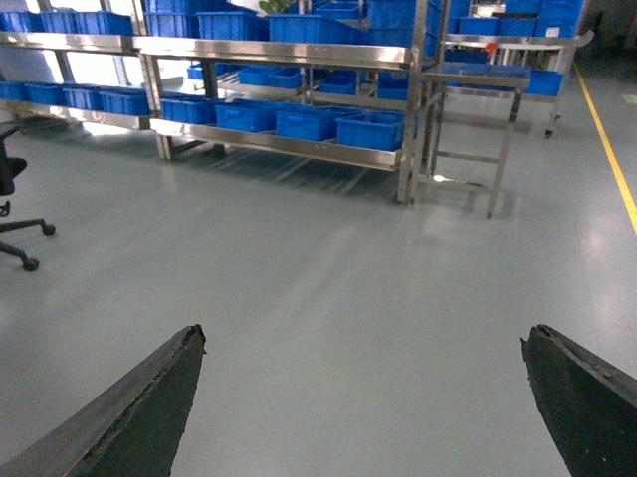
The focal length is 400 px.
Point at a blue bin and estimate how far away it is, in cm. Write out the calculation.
Pixel: (92, 22)
Edge pixels: (76, 21), (131, 24)
Size in the image = √((131 − 76)² + (24 − 21)²) = 55 px
Physical size ≈ 37.0 cm
Distance from the camera = focal length × physical size / size in the image = 400 × 37.0 / 55 = 269.1 cm
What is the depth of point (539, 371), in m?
0.09
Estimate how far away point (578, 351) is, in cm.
8.6
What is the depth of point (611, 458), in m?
0.07
